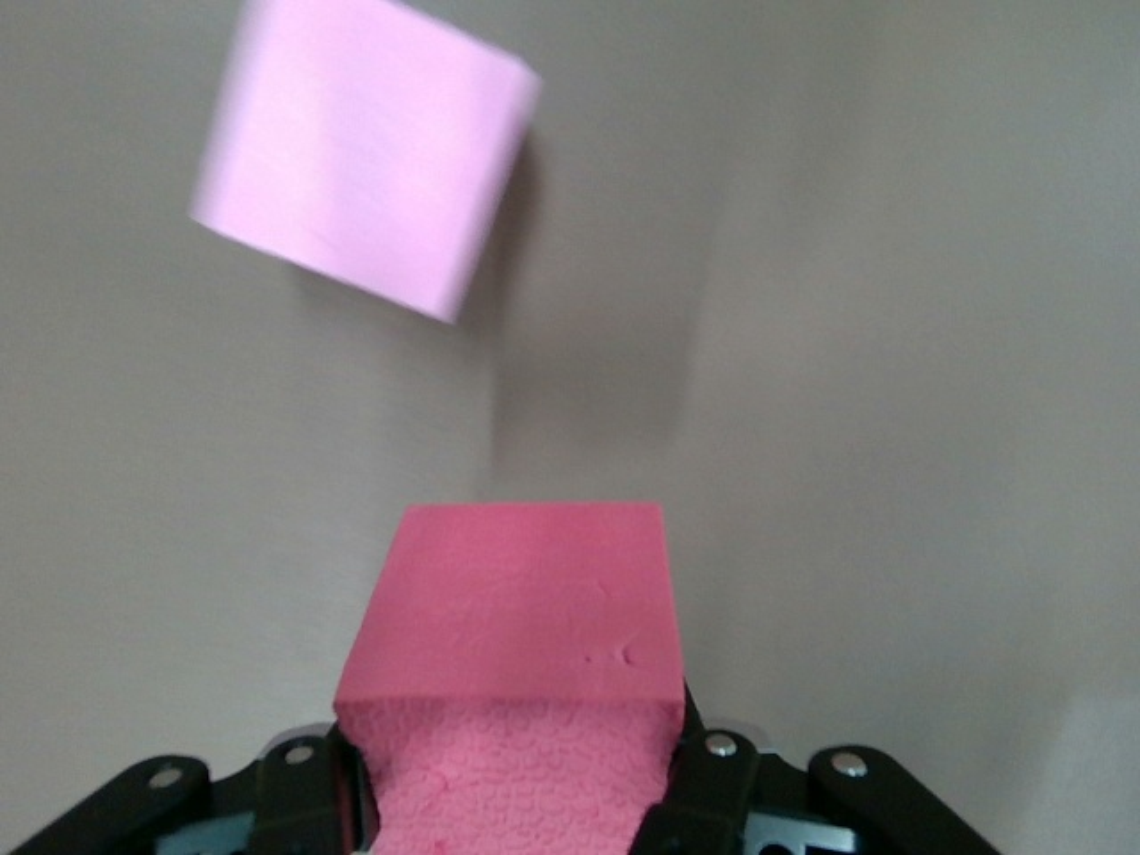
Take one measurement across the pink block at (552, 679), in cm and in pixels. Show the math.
Real span: about 5.5 cm
Edges: (342, 679), (681, 679)
Span in pixels = 681 - 342 = 339 px
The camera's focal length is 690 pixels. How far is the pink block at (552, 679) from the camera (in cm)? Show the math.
Depth = focal length * real span / span in pixels = 690 * 5.5 / 339 = 11.2 cm
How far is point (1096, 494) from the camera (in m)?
0.28
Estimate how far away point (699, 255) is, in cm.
23.3
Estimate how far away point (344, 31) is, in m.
0.15
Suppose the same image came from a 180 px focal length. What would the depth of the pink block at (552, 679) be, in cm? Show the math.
Depth = focal length * real span / span in pixels = 180 * 5.5 / 339 = 2.9 cm
